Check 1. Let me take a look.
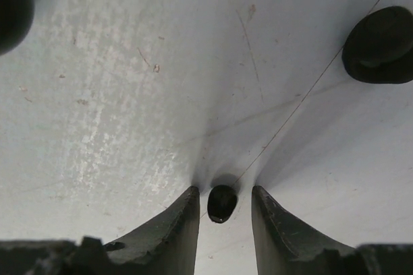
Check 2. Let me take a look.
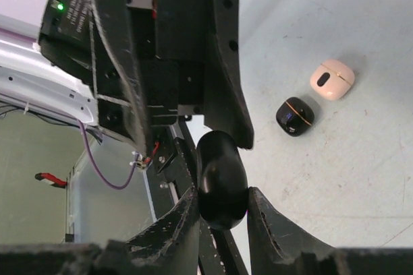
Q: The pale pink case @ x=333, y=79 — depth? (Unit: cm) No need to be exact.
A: Approx. 35 centimetres
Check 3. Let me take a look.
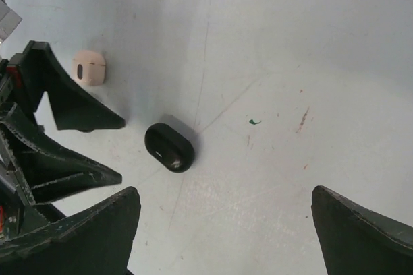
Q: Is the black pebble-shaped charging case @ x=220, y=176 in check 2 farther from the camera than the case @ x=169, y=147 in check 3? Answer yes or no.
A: No
